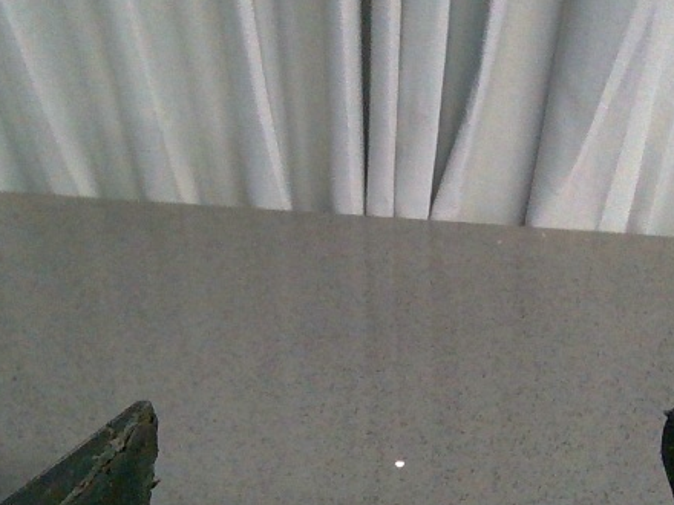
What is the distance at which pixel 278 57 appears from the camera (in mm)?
650

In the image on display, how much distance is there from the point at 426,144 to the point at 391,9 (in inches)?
5.29

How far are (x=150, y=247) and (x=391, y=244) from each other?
0.848 ft

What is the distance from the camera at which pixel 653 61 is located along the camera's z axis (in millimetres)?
522

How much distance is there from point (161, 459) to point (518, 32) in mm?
469

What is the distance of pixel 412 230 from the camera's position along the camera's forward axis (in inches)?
26.50

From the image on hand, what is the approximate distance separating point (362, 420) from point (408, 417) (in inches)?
1.27

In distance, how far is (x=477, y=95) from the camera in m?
0.583

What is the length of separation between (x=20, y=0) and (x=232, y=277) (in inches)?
15.28

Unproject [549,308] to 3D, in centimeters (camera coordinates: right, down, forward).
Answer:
(18.7, 4.9, 52.8)

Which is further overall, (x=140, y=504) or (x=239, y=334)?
(x=239, y=334)

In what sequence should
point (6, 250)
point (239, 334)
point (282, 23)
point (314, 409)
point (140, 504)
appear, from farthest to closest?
point (6, 250) → point (282, 23) → point (239, 334) → point (314, 409) → point (140, 504)

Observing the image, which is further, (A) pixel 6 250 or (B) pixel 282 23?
(A) pixel 6 250

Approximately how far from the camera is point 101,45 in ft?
2.302

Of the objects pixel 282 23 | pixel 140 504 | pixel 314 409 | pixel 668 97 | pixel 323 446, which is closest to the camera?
pixel 140 504

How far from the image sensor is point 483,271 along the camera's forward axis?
1.934ft

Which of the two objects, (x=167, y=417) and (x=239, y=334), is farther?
(x=239, y=334)

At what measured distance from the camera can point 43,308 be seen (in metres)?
0.567

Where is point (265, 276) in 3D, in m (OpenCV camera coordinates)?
(-0.069, 0.024, 0.601)

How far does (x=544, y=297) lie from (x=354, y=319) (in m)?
0.173

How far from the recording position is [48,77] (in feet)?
2.371

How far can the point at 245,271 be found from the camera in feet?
2.009

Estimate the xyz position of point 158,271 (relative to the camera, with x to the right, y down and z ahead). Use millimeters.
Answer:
(-179, 20, 620)
